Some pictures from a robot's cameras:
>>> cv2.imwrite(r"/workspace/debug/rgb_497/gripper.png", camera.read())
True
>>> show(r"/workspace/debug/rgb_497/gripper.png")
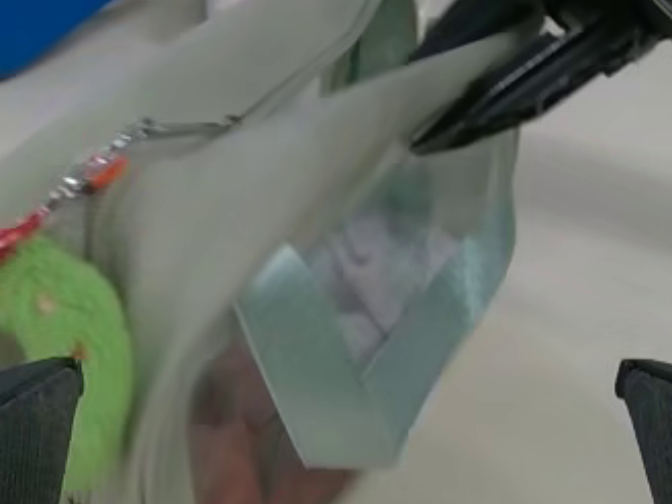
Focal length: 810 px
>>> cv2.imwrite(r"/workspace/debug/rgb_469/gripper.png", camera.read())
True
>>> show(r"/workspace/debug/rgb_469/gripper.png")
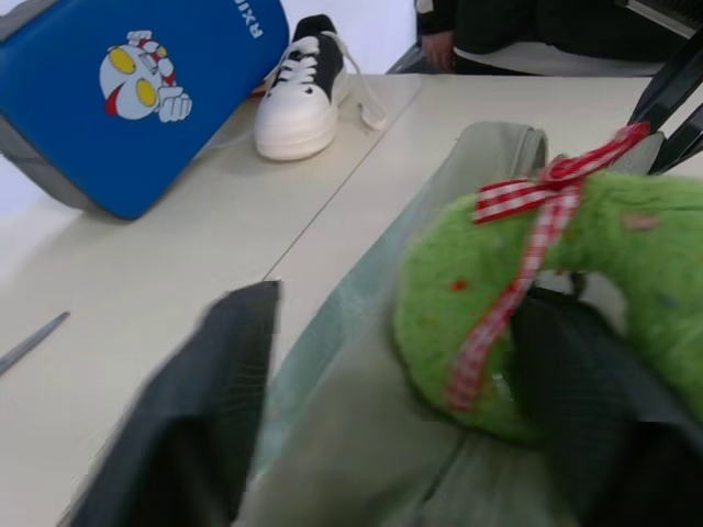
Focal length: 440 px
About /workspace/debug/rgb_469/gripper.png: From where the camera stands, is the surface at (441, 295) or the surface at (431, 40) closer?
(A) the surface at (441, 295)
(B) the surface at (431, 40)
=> A
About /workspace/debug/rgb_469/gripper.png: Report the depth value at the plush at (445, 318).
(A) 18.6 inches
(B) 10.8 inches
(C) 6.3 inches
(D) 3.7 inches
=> D
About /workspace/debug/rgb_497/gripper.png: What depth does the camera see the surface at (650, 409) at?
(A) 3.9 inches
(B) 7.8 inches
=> A
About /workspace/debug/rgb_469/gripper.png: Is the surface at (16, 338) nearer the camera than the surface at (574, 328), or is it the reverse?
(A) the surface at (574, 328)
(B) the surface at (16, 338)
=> A
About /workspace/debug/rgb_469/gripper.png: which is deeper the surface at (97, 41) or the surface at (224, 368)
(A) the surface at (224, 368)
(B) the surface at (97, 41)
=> B
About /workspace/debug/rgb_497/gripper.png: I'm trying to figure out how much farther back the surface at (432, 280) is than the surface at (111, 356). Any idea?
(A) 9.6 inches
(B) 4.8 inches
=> B
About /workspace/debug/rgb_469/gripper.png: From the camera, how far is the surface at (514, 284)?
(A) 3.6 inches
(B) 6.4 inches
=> A
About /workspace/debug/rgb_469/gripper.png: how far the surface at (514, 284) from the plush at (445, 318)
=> 0.6 inches
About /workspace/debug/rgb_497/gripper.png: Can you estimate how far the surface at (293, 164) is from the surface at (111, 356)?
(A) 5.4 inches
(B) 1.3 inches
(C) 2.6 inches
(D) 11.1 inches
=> C
